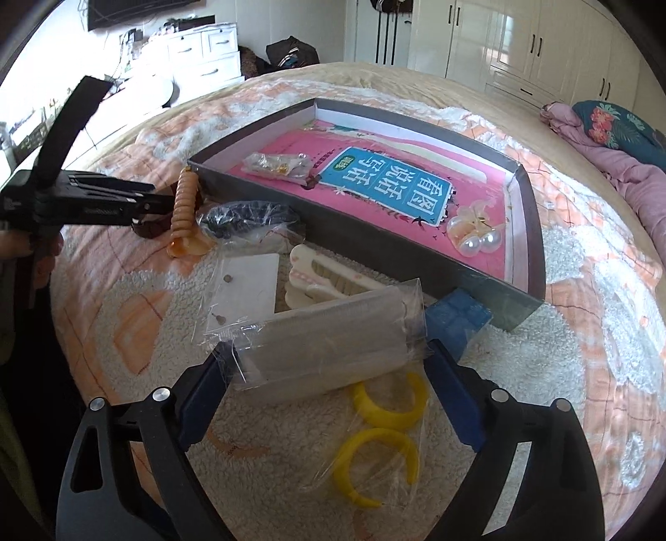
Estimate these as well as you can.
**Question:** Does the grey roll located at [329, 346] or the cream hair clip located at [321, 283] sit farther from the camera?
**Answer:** the cream hair clip

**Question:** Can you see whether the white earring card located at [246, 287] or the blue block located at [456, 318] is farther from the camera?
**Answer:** the white earring card

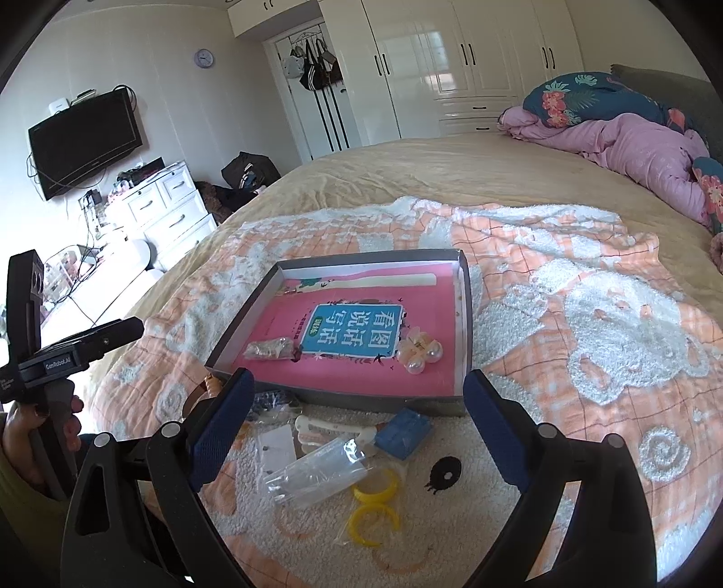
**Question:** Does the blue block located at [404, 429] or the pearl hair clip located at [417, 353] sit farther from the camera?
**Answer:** the pearl hair clip

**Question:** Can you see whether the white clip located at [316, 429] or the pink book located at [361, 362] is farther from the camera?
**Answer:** the pink book

